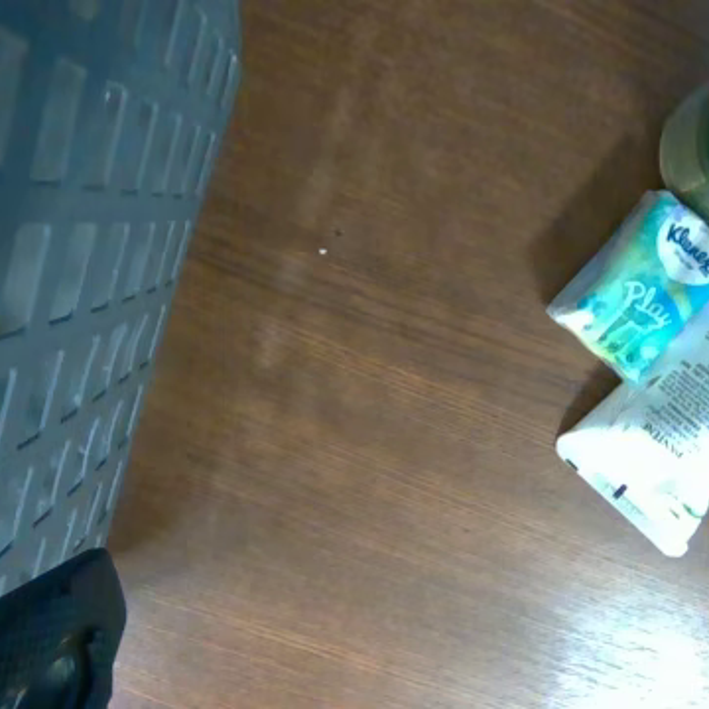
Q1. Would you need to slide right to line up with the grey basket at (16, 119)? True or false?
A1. False

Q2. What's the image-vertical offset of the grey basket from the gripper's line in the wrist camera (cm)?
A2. Just 6.0 cm up.

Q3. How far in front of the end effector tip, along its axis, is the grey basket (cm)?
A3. About 5.7 cm.

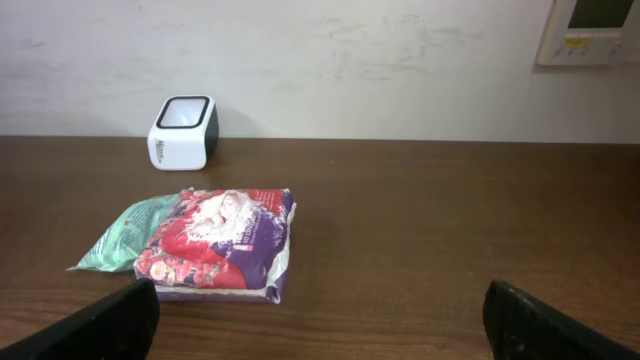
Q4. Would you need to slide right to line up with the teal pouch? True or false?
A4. False

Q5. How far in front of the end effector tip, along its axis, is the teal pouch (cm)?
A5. About 16.8 cm.

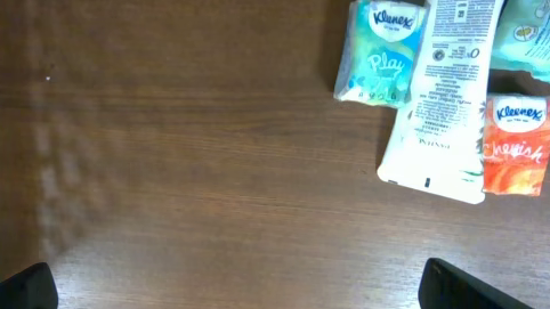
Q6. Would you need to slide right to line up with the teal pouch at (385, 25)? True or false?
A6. True

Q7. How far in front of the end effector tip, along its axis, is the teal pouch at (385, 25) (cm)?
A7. About 20.3 cm.

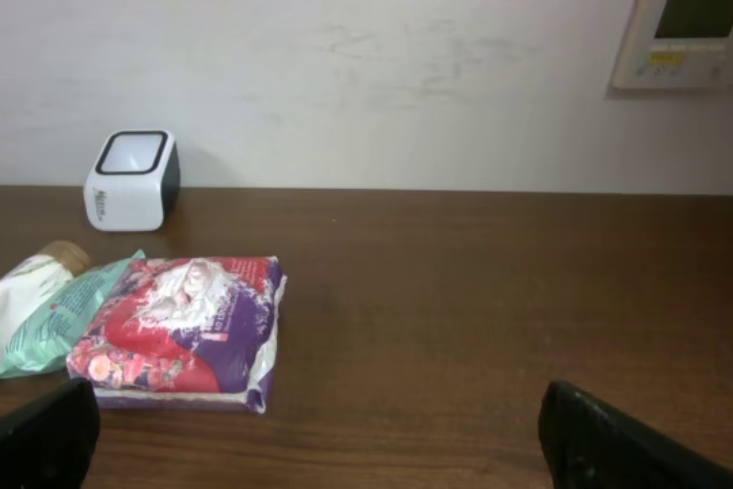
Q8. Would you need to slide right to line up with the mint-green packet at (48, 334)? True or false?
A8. False

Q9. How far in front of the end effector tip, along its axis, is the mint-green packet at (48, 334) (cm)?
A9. About 17.4 cm.

